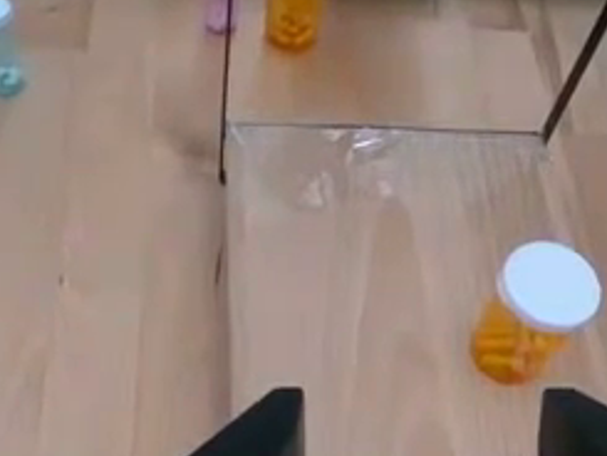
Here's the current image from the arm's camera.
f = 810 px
Tell me: the spot at x=315, y=65 or the spot at x=244, y=278, which is nearer the camera?
A) the spot at x=244, y=278 B) the spot at x=315, y=65
A) the spot at x=244, y=278
Compute the depth of the spot at x=92, y=338 in camera coordinates.
A) 439 mm B) 290 mm
A) 439 mm
Which is the far one, the spot at x=571, y=122 or the spot at x=105, y=301?
A) the spot at x=105, y=301 B) the spot at x=571, y=122
B) the spot at x=571, y=122
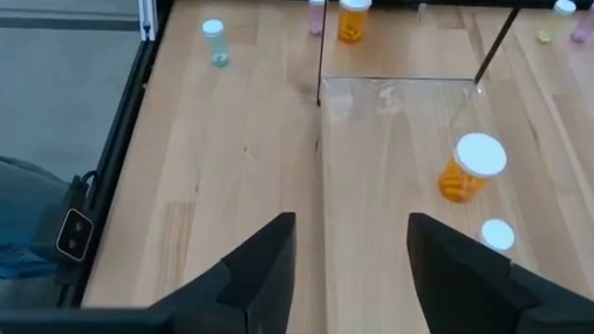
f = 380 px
Tell me: the spot at x=170, y=285 or the spot at x=387, y=68, which is nearer the camera?
A) the spot at x=387, y=68 B) the spot at x=170, y=285
B) the spot at x=170, y=285
Compute the depth of the spot at x=572, y=281 in camera coordinates.
A) 663 mm B) 224 mm C) 386 mm D) 1140 mm
C) 386 mm
Which is the far one, the spot at x=469, y=175 or the spot at x=464, y=58?
A) the spot at x=469, y=175 B) the spot at x=464, y=58
B) the spot at x=464, y=58
